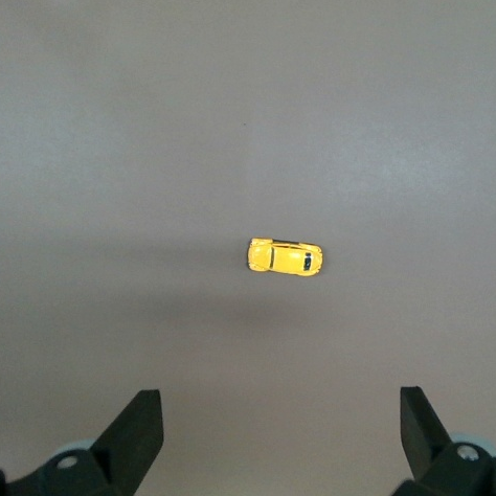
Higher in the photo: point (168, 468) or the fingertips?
the fingertips
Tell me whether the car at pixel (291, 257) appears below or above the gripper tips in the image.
above
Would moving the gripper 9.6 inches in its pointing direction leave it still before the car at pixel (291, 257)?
yes
